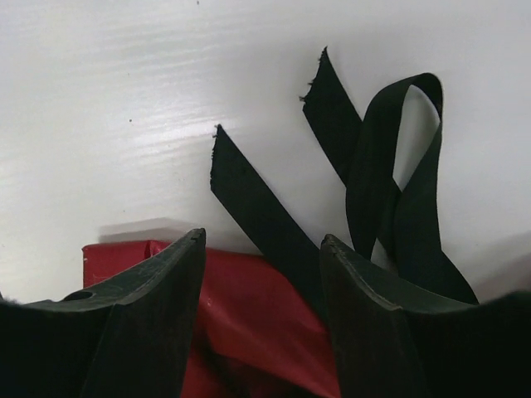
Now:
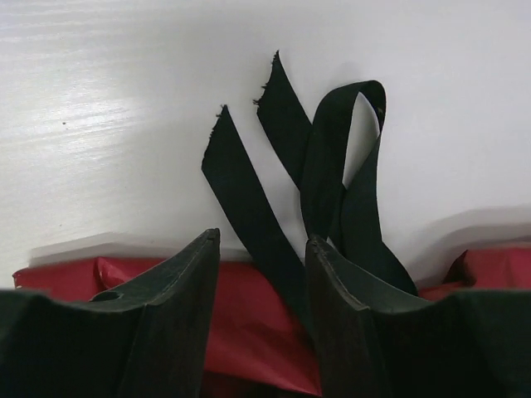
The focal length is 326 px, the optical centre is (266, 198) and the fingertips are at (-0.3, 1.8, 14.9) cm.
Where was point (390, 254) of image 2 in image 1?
[451, 265]
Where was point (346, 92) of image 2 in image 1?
[399, 86]
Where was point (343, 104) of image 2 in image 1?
[394, 99]
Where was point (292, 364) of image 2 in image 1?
[324, 368]
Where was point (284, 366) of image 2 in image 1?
[314, 369]
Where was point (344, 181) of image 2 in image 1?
[399, 182]
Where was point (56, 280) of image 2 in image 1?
[114, 256]
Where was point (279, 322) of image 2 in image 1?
[311, 321]
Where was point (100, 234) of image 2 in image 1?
[156, 218]
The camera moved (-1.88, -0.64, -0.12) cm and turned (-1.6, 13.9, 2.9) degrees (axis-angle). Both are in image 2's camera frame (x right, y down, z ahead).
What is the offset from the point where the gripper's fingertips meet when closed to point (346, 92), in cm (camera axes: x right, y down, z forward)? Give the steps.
Same point in image 1: (399, 86)
Lens distortion: small
Without the rotation = (399, 86) rotated by (1.6, -13.9, -2.9) degrees = (309, 79)
Parallax in x = 309 - 346 = -37 px
Pixels from centre = 309 - 266 = 43 px
Depth = (focal length × move right - pixels from centre × move ahead) / parallax = (326 × (-1.88) - 43 × (-0.12)) / (-37) = (-612.88 - (-5.16)) / (-37) = -607.72 / (-37) = 16.4 cm
Right of the camera = (x - centre x) × depth / focal length = (346 - 266) × 16.4 / 326 = 4.0 cm
Down from the camera = (y - centre y) × depth / focal length = (92 - 198) × 16.4 / 326 = -5.3 cm
Offset = (right, down, depth) - fingertips = (4.0, -5.3, 16.4) - (-0.3, 1.8, 14.9) = (4.3, -7.1, 1.5) cm
Between the fingers? no
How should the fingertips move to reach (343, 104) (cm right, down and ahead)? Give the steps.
Same point in image 1: (394, 99)
Lens distortion: small
Without the rotation = (394, 99) rotated by (1.6, -13.9, -2.9) degrees = (305, 91)
Parallax in x = 305 - 343 = -38 px
Pixels from centre = 305 - 266 = 39 px
Depth = (focal length × move right - pixels from centre × move ahead) / parallax = (326 × (-1.88) - 39 × (-0.12)) / (-38) = (-612.88 - (-4.68)) / (-38) = -608.2 / (-38) = 16.0 cm
Right of the camera = (x - centre x) × depth / focal length = (343 - 266) × 16.0 / 326 = 3.8 cm
Down from the camera = (y - centre y) × depth / focal length = (104 - 198) × 16.0 / 326 = -4.6 cm
Offset = (right, down, depth) - fingertips = (3.8, -4.6, 16.0) - (-0.3, 1.8, 14.9) = (4.1, -6.4, 1.1) cm
Between the fingers? no
